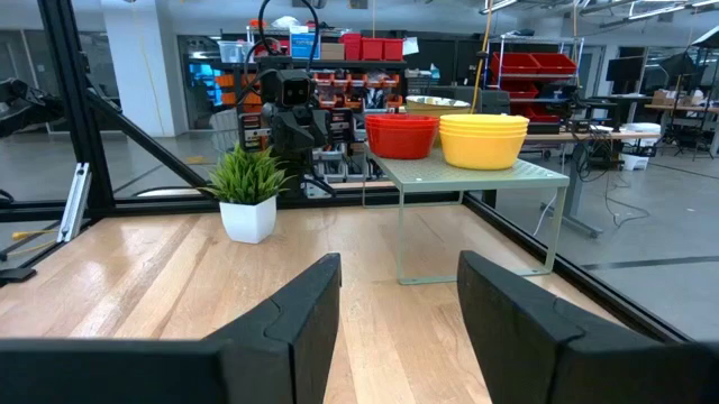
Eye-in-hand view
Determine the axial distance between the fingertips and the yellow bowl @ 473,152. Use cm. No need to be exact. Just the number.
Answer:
37
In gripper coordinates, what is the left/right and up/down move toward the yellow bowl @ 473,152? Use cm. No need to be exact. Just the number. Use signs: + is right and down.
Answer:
[14, 5]
